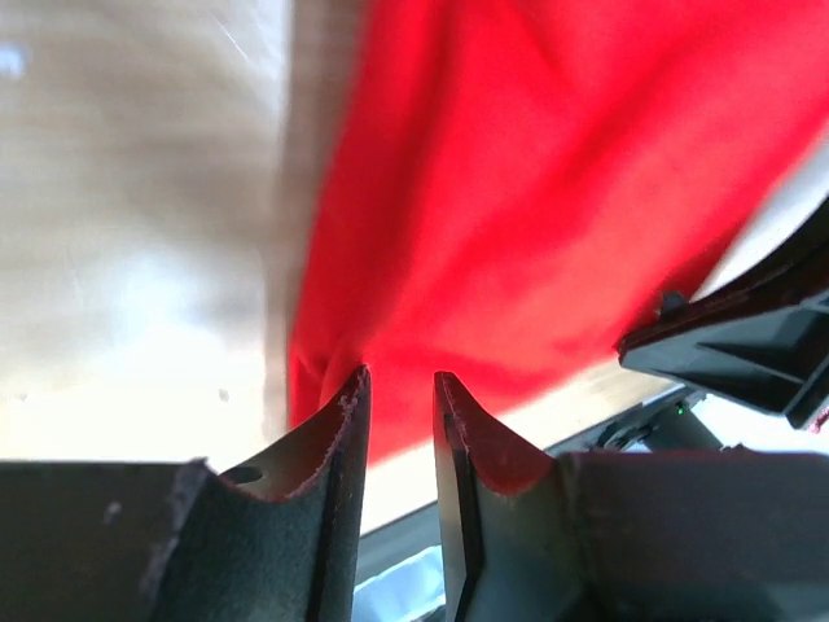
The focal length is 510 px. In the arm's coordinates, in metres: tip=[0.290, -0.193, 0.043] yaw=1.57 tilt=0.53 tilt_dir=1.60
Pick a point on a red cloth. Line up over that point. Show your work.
Red cloth: pixel (551, 162)
Going straight down, the gripper lands at: (377, 337)
Gap right in the image ≈ 0.066 m
Gap up in the image ≈ 0.038 m
Image right, in the arm's axes = (cos(yaw), sin(yaw)) = (cos(1.57), sin(1.57)) = (0.001, 1.000)
Image up, in the arm's axes = (-sin(yaw), cos(yaw)) = (-1.000, 0.001)
Move = gap right · image right + gap up · image up = 0.066 · (0.001, 1.000) + 0.038 · (-1.000, 0.001) = (-0.038, 0.066) m
Target = tip + move = (0.290, -0.193) + (-0.038, 0.066) = (0.252, -0.127) m
Distance to move = √((-0.038)² + 0.066²) = 0.076 m
Lined up to begin with (within 0.02 m)? 0.076 ≥ 0.02, so no
